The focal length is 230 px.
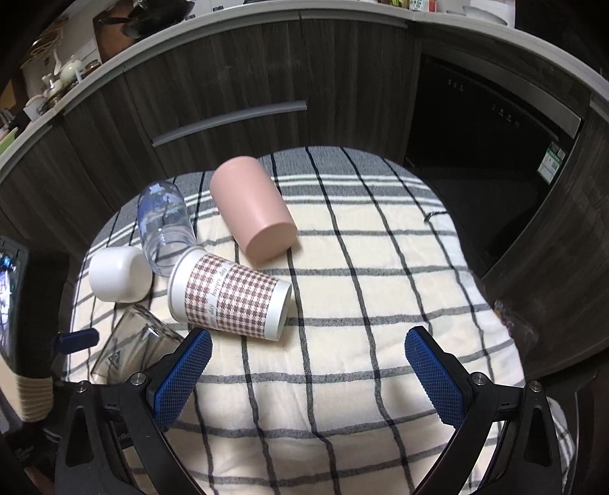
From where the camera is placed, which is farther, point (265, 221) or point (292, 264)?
point (292, 264)

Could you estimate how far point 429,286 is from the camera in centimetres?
22.3

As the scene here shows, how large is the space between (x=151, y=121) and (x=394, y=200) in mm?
850

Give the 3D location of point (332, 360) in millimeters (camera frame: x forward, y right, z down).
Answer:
(191, 21, 86)

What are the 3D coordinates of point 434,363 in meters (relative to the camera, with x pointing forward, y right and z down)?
(0.078, 0.051, 0.041)

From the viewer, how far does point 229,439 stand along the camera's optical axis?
15.1 centimetres

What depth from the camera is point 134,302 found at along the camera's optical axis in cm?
22.8

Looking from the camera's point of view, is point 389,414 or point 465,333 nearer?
point 389,414

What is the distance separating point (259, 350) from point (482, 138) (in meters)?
0.679

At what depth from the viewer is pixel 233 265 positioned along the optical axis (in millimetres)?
187

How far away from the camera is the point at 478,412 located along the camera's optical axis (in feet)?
0.153

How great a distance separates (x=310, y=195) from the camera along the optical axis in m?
0.307

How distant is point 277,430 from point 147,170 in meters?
1.005

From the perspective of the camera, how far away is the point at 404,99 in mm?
683

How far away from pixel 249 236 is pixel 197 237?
0.114 meters

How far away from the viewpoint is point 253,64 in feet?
1.744

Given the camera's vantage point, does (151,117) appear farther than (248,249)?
Yes

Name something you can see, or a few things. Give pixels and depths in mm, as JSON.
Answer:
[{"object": "dark cabinets", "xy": [228, 76], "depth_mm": 548}, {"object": "checked cloth", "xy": [361, 304], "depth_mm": 219}, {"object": "pink cup", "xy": [253, 209], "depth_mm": 218}]
